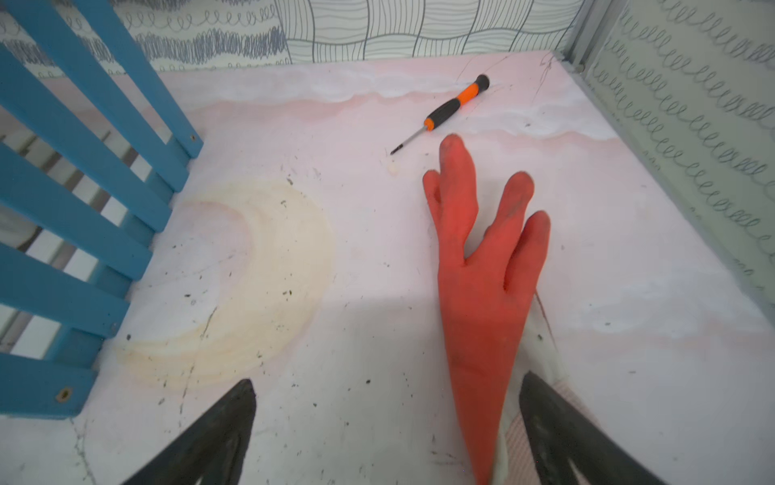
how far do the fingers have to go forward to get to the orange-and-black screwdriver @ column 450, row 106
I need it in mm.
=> The remaining forward travel before the fingers are even with the orange-and-black screwdriver @ column 450, row 106 is 229mm.
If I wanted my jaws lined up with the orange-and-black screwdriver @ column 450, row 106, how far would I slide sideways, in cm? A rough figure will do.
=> Measured sideways from the fingers, the position of the orange-and-black screwdriver @ column 450, row 106 is 6cm to the right.
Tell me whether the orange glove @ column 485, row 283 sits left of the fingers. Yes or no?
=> No.
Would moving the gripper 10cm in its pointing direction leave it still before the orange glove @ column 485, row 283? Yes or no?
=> No.
